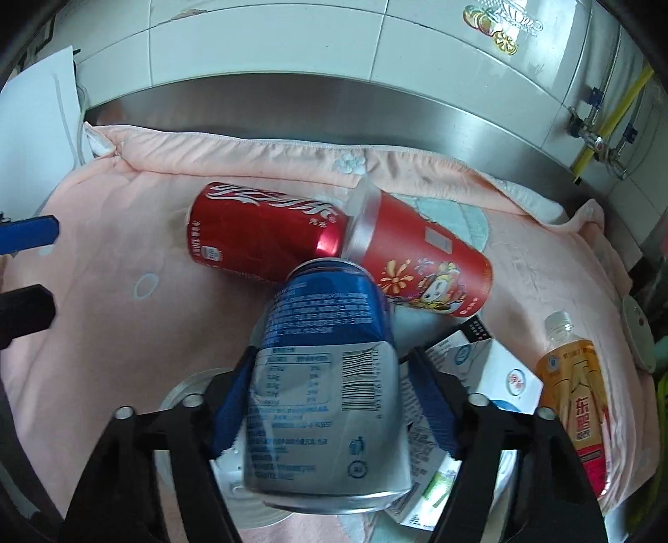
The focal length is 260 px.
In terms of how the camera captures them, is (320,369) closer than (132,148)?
Yes

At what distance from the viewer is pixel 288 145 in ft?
0.95

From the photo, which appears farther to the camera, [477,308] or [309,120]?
[309,120]

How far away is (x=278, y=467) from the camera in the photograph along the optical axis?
2.57 inches

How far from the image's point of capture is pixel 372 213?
0.14 m

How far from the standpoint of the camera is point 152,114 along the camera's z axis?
0.823ft

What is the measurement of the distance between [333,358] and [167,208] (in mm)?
245

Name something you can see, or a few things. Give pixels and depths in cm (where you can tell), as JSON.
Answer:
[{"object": "white carton", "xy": [497, 376], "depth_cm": 10.9}, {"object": "tapered red paper cup", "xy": [422, 267], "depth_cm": 14.4}, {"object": "red can", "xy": [267, 234], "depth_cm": 14.7}, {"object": "blue can", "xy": [326, 376], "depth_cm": 8.5}, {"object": "orange-labelled plastic bottle", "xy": [580, 397]}]

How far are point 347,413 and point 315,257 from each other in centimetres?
9.4

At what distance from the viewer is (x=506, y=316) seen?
0.686 feet

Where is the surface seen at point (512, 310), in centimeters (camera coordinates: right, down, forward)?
(18.2, 2.7, 21.4)

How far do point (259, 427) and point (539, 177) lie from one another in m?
0.52

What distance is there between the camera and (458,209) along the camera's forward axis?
0.30m

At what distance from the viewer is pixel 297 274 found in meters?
0.12

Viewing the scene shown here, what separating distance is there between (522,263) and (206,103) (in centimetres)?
46.8

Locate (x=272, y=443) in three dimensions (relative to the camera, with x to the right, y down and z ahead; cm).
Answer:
(-2.0, 5.2, 7.1)

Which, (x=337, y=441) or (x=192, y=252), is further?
(x=192, y=252)

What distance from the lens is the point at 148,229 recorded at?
0.20 m
